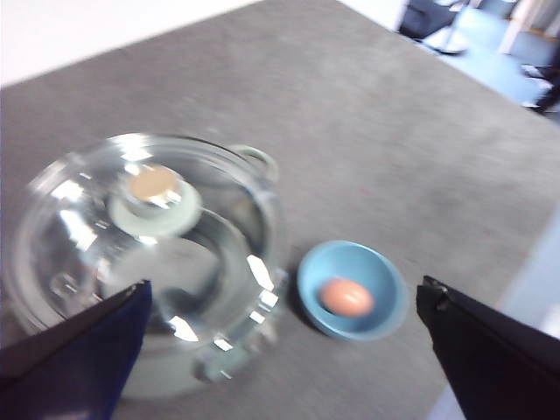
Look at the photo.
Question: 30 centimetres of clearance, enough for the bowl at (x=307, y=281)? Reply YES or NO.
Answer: YES.

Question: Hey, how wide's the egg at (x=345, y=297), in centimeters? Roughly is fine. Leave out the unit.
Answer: 4

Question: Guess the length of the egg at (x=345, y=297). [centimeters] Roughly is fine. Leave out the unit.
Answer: 7

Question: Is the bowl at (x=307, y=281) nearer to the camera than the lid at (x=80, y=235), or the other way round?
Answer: lid

